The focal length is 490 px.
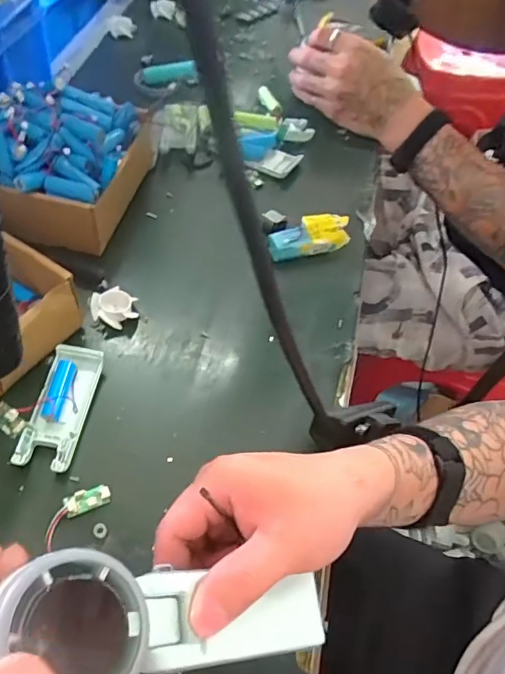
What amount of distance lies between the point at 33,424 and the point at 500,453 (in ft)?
1.112

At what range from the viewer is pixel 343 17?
3.275ft

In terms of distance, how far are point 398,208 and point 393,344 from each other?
29.9cm

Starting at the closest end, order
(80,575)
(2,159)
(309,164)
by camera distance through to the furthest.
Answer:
(80,575) → (2,159) → (309,164)

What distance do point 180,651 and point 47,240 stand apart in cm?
40.6

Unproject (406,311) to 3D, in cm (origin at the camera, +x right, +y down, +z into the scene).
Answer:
(23.2, -3.2, 80.1)

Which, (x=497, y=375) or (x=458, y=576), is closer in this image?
(x=458, y=576)

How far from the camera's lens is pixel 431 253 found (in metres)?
0.843

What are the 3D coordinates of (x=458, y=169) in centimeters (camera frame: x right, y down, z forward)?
(23.8, -18.9, 64.7)

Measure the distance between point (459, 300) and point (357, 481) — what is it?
0.592 metres

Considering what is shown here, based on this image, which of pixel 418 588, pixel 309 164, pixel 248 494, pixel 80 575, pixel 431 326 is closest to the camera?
pixel 80 575

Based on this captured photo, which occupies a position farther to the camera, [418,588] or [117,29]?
[117,29]

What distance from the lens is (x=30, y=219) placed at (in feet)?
1.527

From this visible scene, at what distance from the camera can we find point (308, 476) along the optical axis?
0.806 ft

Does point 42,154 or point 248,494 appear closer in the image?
point 248,494

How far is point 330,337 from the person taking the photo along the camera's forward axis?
0.457m

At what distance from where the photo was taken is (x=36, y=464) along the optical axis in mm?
342

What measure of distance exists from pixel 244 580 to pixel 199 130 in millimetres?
546

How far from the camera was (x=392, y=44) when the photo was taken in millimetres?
892

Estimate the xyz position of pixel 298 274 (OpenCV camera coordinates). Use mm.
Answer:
(41, -56, 495)

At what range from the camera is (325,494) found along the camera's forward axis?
0.243 m

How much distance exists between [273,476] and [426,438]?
0.138 m

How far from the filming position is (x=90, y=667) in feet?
0.512
